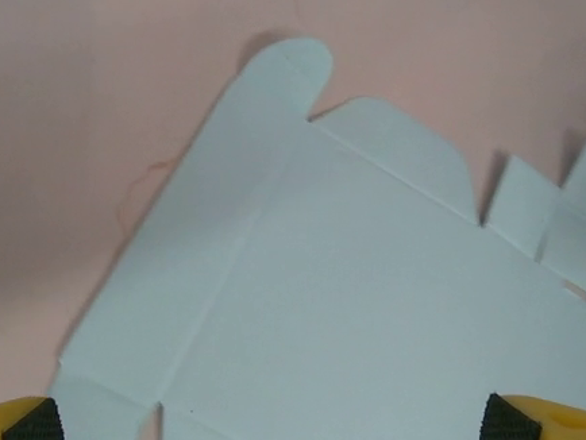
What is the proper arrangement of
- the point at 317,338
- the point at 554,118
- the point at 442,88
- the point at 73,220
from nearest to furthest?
the point at 73,220
the point at 317,338
the point at 442,88
the point at 554,118

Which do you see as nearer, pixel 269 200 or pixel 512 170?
pixel 269 200

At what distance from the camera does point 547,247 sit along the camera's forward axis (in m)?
0.286

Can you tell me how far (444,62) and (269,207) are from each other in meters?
0.141

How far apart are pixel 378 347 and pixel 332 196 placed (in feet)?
0.232

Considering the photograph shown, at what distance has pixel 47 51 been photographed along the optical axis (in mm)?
219

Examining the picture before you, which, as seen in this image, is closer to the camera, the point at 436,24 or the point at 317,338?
the point at 317,338

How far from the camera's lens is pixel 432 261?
25.8 cm

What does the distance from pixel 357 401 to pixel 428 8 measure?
220mm

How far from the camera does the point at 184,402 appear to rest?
198mm

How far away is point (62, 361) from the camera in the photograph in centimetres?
18.7

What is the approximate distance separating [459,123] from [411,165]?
0.143 ft

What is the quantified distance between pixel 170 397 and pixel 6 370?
2.33 inches

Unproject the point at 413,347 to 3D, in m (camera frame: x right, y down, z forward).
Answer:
(0.054, 0.057, 0.240)

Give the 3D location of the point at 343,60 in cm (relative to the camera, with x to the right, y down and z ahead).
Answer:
(2.6, -8.2, 27.5)

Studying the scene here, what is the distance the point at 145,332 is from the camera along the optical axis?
20.0 cm

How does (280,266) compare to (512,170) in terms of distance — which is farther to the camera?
(512,170)

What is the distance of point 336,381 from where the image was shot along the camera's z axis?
22.3 centimetres

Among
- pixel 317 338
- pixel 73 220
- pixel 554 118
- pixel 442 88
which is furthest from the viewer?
pixel 554 118

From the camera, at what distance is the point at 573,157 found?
12.37 inches

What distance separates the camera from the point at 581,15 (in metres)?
0.357

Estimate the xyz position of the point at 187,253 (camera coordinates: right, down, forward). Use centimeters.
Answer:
(-4.3, 1.4, 21.6)

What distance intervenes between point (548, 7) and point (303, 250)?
245mm
